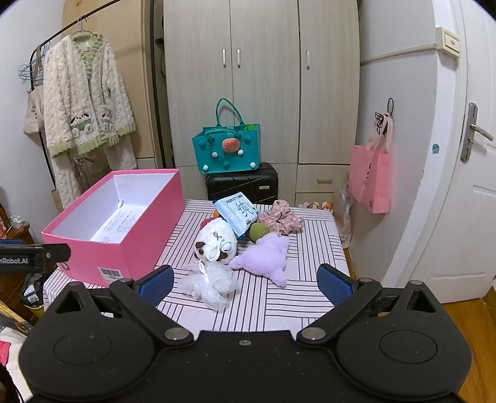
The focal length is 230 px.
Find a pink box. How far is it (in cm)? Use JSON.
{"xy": [117, 228], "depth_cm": 49.7}
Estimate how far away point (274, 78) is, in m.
1.021
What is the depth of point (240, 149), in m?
1.035
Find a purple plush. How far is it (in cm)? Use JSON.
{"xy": [264, 258], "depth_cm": 37.6}
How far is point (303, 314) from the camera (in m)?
0.314
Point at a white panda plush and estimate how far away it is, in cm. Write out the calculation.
Position in the image: (216, 242)
Opposite edges: (196, 237), (237, 243)
Apparent span = √((237 - 196)² + (243 - 237)²) = 41 px
Actual span ≈ 7.1 cm
Depth = focal length × actual span / apparent span = 230 × 7.1 / 41 = 39.8 cm
